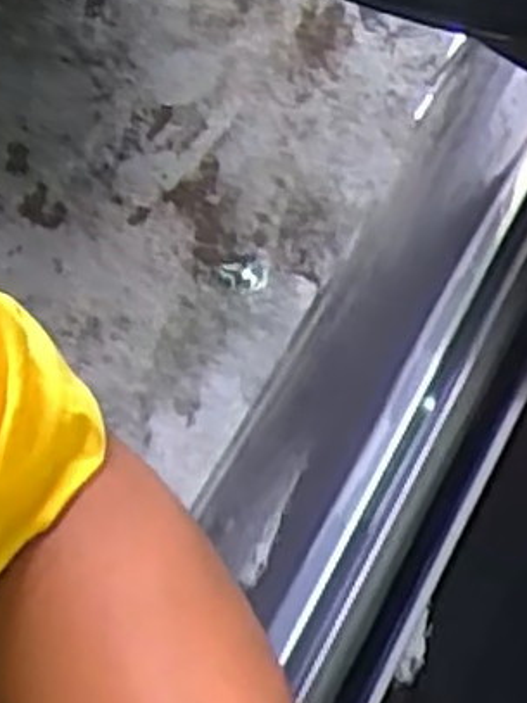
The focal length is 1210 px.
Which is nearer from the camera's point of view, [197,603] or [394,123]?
[197,603]

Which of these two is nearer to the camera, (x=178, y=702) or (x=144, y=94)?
(x=178, y=702)

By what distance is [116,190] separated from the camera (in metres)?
1.651

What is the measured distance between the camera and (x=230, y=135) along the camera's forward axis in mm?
1685

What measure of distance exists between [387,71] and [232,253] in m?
0.372

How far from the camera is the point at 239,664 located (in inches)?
13.39

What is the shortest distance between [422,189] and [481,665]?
0.622 meters

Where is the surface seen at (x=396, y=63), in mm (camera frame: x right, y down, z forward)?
(196, -422, 1764)

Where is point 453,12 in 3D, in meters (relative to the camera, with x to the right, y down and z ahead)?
(0.107, -0.190, 0.676)

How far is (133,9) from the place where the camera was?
1.722 meters

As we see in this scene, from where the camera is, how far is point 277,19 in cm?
175.0

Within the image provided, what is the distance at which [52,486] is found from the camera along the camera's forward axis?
14.19 inches

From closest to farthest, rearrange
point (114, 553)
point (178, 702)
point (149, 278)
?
point (178, 702) → point (114, 553) → point (149, 278)

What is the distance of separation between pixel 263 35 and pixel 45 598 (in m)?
1.493

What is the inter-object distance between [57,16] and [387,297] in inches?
24.51

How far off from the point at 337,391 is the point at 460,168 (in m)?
0.371

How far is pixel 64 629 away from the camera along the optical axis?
0.344m

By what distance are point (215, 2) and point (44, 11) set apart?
254mm

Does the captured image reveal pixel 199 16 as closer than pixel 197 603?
No

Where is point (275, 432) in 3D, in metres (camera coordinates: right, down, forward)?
(0.014, 0.100, 1.553)

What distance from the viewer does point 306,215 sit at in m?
1.667

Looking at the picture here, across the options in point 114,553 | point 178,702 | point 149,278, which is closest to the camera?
point 178,702

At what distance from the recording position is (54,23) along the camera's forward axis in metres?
1.687
